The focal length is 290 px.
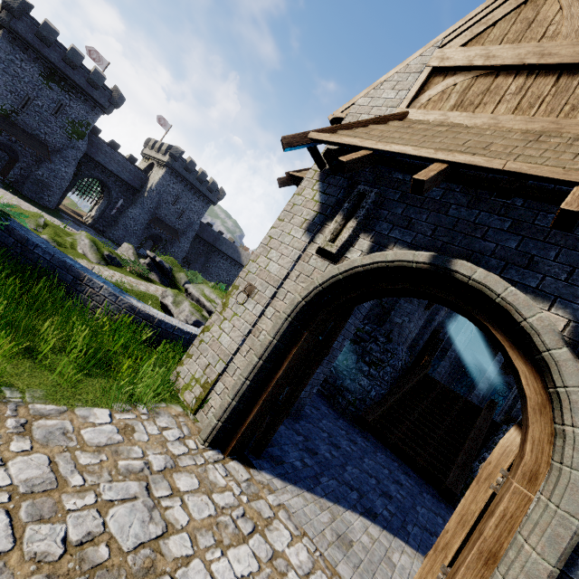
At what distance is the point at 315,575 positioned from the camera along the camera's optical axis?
3.30 meters

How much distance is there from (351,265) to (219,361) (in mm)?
2678

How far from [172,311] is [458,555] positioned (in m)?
13.6

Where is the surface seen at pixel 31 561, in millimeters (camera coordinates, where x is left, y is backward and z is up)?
(1759, -1972, -1852)

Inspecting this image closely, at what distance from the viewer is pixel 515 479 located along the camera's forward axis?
2.76 metres

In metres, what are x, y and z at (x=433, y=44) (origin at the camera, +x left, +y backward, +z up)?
(-2.52, -5.05, 4.27)

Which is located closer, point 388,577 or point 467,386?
point 388,577

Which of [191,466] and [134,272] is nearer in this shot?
[191,466]

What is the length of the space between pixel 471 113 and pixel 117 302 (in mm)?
7014

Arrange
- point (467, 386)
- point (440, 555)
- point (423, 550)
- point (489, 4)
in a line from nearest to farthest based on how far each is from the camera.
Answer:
point (440, 555) < point (489, 4) < point (423, 550) < point (467, 386)

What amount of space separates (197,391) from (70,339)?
6.73 ft

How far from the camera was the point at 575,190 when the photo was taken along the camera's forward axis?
2.57m

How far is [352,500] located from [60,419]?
4.94 meters

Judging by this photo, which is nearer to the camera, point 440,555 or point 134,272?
point 440,555

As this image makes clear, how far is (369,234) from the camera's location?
439 cm

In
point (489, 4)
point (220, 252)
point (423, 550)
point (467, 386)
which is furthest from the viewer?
point (220, 252)

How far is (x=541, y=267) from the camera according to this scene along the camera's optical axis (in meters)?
3.21

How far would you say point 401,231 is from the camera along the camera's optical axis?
13.6ft

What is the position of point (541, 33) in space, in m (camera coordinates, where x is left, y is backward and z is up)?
(-3.72, -4.27, 3.77)

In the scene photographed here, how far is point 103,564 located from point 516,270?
4747 mm

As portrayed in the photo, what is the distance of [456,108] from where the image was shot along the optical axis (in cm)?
453

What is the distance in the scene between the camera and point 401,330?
11.6 metres

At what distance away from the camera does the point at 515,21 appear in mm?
4559
